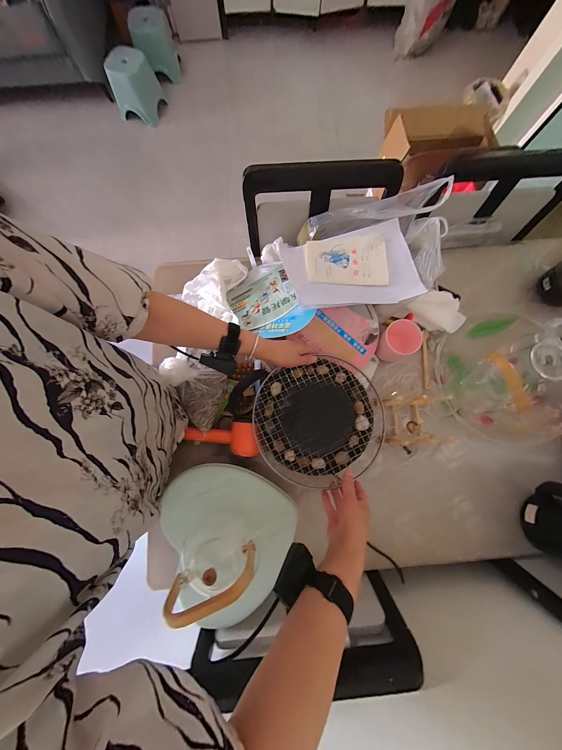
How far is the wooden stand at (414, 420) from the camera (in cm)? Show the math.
Endpoints: (385, 431), (455, 432)
Real size ≈ 16.0 cm
Size in the image = √((455 - 385)² + (432 - 431)²) = 70 px
Focal length ≈ 240 px
Distance from the camera = focal length · real size / size in the image = 240 · 16.0 / 70 = 54.9 cm
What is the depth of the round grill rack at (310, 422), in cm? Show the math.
Endpoints: (321, 355), (320, 489)
Real size ≈ 28.3 cm
Size in the image = √((321 - 320)² + (489 - 355)²) = 134 px
Distance from the camera = focal length · real size / size in the image = 240 · 28.3 / 134 = 50.7 cm
